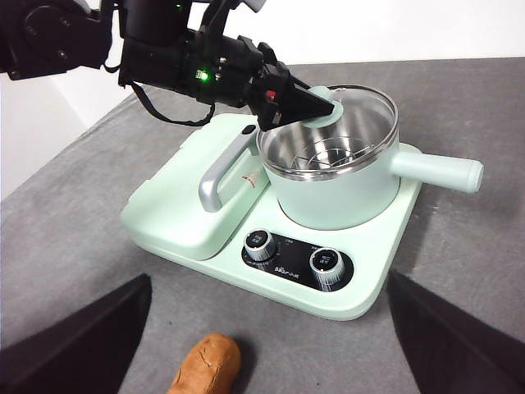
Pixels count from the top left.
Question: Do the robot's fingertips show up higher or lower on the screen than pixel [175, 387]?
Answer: The robot's fingertips are higher in the photo.

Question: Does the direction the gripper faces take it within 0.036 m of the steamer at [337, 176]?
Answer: No.

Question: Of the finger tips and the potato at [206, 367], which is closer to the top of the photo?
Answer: The finger tips are closer to the top edge than the potato at [206, 367].

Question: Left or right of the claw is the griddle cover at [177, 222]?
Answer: Left!

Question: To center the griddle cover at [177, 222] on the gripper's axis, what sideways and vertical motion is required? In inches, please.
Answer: Go 4.5 in left and 5.0 in down.

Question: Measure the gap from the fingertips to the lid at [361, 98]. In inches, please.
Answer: 13.7 in from the fingertips.

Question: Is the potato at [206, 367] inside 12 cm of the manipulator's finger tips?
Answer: No.

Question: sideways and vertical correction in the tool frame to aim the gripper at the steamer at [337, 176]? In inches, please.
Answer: It's 2.7 in right and 1.6 in down.

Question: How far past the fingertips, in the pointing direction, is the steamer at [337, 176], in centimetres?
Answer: 24.3 cm.

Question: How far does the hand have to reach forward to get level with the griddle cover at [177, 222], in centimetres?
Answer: The griddle cover at [177, 222] is 31.4 cm ahead.

